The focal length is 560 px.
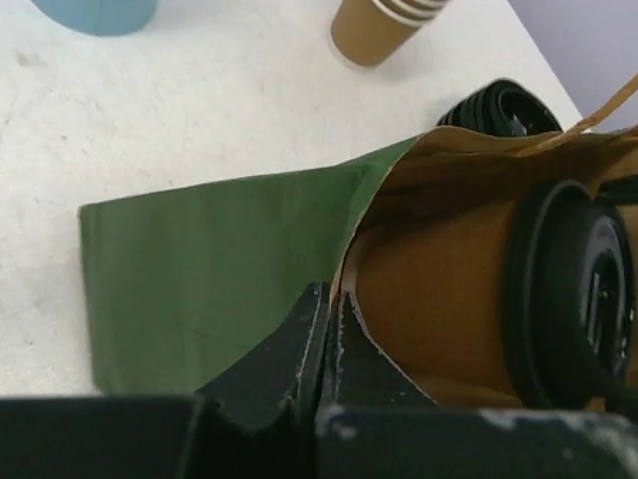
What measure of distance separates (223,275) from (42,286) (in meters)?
0.23

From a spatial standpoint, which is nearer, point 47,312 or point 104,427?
point 104,427

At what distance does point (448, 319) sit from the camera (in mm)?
197

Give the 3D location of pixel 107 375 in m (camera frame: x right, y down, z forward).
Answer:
(-0.120, 0.077, 0.320)

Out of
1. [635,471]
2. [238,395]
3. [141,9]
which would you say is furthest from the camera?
[141,9]

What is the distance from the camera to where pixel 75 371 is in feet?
1.17

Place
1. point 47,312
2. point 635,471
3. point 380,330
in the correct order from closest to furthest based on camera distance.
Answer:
point 635,471, point 380,330, point 47,312

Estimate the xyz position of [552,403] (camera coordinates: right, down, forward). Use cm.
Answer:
(7.8, 5.5, 18.1)

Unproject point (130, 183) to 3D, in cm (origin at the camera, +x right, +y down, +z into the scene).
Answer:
(-13.9, -4.1, 41.7)

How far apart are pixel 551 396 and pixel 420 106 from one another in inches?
17.95

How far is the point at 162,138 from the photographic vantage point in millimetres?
442

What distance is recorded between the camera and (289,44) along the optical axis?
0.54 m

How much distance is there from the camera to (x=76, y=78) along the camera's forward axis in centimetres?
42.9

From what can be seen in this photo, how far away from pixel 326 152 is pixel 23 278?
0.873 ft

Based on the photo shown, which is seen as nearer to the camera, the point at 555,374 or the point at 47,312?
the point at 555,374

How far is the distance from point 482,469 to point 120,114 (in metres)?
0.45

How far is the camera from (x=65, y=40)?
437 millimetres

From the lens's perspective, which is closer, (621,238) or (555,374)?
(555,374)

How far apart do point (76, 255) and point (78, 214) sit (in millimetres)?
29

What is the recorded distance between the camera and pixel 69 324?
0.36m

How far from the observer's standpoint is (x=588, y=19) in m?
0.73

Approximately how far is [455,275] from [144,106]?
335 mm

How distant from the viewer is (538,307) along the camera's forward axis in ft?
0.57
